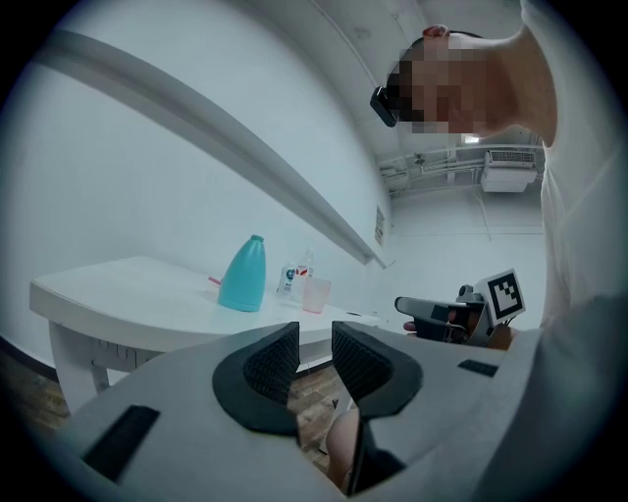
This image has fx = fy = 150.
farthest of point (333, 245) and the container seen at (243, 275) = point (333, 245)
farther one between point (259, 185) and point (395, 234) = point (395, 234)
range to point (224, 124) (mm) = 559
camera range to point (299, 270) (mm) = 600
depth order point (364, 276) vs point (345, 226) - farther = point (364, 276)
